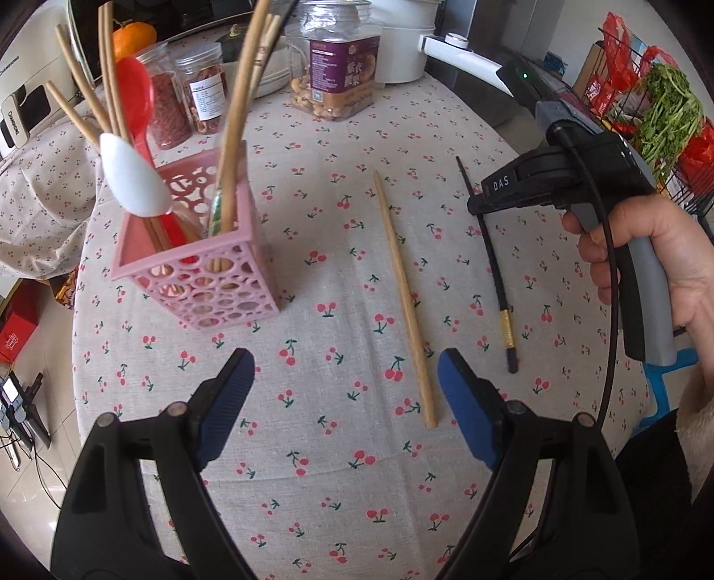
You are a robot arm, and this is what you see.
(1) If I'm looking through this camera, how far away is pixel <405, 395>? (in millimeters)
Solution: I'd estimate 170 mm.
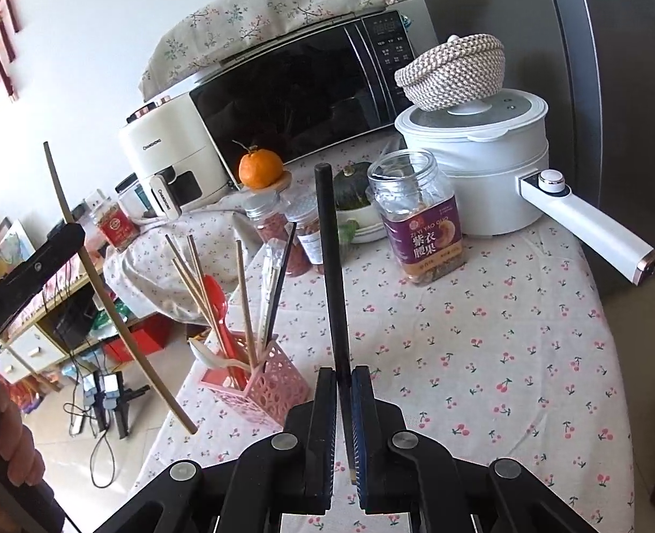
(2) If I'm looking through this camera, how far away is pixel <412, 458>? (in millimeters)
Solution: I'd estimate 66 mm.
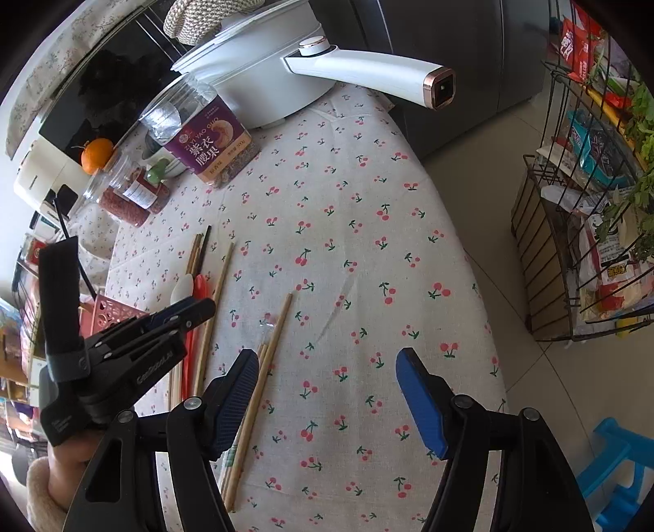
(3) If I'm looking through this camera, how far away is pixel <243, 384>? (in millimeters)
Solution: I'd estimate 94 mm.
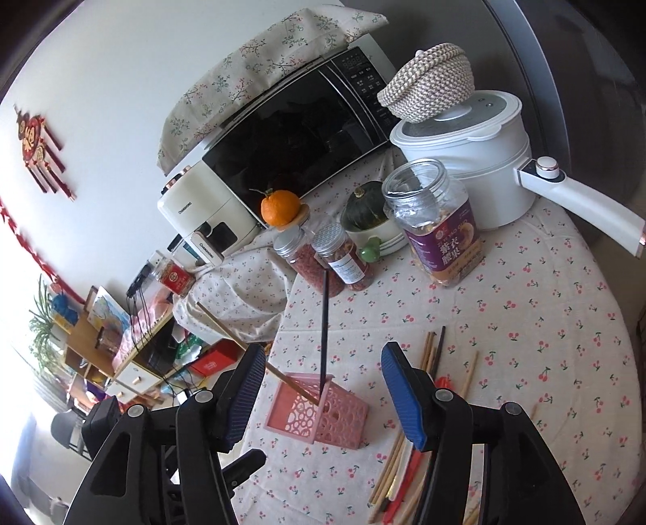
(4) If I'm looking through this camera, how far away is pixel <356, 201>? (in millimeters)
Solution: I'd estimate 430 mm.
